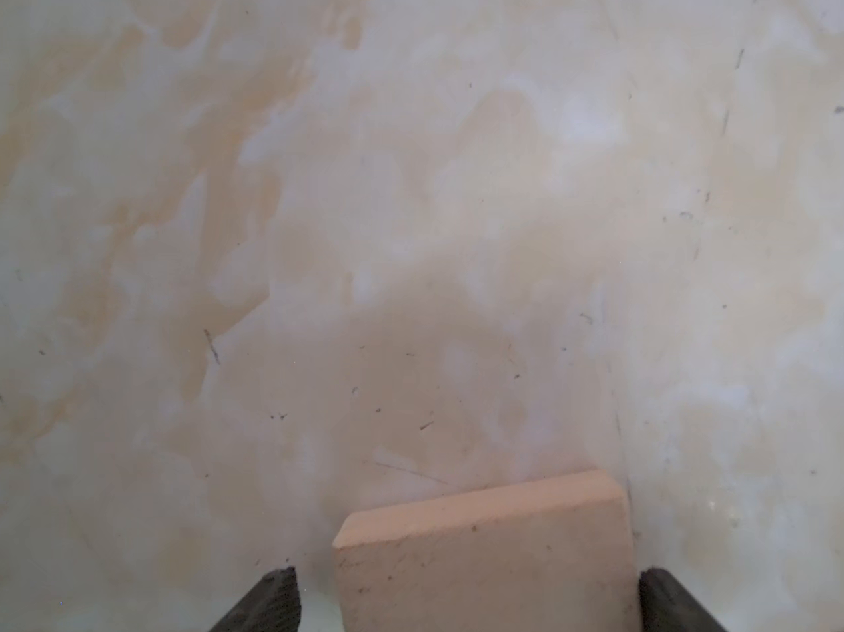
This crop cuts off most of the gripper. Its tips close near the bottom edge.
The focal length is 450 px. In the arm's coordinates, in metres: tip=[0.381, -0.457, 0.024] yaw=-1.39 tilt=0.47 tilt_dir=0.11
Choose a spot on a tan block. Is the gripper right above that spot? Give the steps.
Tan block: at (483, 585)
Going straight down, the gripper lands at: (460, 598)
Gap right in the picture ≈ 0.004 m
Gap up in the picture ≈ 0.009 m
Picture right, in the arm's axes = (cos(yaw), sin(yaw)) = (cos(-1.39), sin(-1.39)) = (0.180, -0.984)
Picture up, in the arm's axes = (-sin(yaw), cos(yaw)) = (0.984, 0.180)
Move = gap right · picture right + gap up · picture up = 0.004 · (0.180, -0.984) + 0.009 · (0.984, 0.180) = (0.010, -0.002) m
Target = tip + move = (0.381, -0.457) + (0.010, -0.002) = (0.391, -0.459) m
Length of the move = √(0.010² + (-0.002)²) = 0.010 m
Lined up (within 0.02 m)? 0.010 < 0.02, so yes
